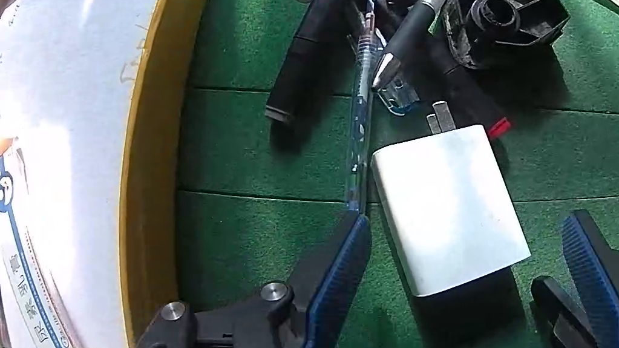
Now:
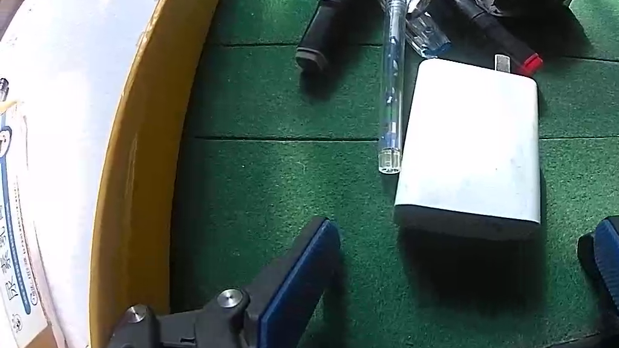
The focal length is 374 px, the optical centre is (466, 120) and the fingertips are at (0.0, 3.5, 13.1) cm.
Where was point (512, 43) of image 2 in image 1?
[483, 103]
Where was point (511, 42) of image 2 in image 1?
[482, 101]
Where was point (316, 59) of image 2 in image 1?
[283, 118]
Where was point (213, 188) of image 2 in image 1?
[195, 242]
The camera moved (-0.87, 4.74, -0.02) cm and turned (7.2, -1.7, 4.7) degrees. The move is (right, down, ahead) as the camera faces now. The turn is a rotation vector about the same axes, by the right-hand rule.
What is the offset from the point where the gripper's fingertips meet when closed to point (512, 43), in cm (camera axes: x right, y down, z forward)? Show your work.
In image 1: (483, 103)
Lens distortion: small
Without the rotation = (483, 103) rotated by (-7.2, 1.7, -4.7) degrees = (495, 148)
Shift in y = 148 - 43 = 105 px
Pixels from centre = 148 - 120 = 28 px
Depth = (focal length × move down - pixels from centre × move ahead) / shift = (374 × 4.74 - 28 × (-0.02)) / 105 = (1772.76 - (-0.56)) / 105 = 1773.32 / 105 = 16.9 cm
Right of the camera = (x - centre x) × depth / focal length = (512 - 466) × 16.9 / 374 = 2.1 cm
Down from the camera = (y - centre y) × depth / focal length = (43 - 120) × 16.9 / 374 = -3.5 cm
From the fingertips = (right, down, depth) - fingertips = (2.1, -3.5, 16.9) - (0.0, 3.5, 13.1) = (2.1, -7.0, 3.8) cm
Would the fingertips close on that exact spot? no
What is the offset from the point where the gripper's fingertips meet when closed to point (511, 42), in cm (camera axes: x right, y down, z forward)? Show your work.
In image 1: (482, 101)
Lens distortion: small
Without the rotation = (482, 101) rotated by (-7.2, 1.7, -4.7) degrees = (493, 146)
Shift in y = 146 - 42 = 104 px
Pixels from centre = 146 - 120 = 26 px
Depth = (focal length × move down - pixels from centre × move ahead) / shift = (374 × 4.74 - 26 × (-0.02)) / 104 = (1772.76 - (-0.52)) / 104 = 1773.28 / 104 = 17.1 cm
Right of the camera = (x - centre x) × depth / focal length = (511 - 466) × 17.1 / 374 = 2.1 cm
Down from the camera = (y - centre y) × depth / focal length = (42 - 120) × 17.1 / 374 = -3.6 cm
From the fingertips = (right, down, depth) - fingertips = (2.1, -3.6, 17.1) - (0.0, 3.5, 13.1) = (2.1, -7.1, 4.0) cm
Would the fingertips close on that exact spot? no
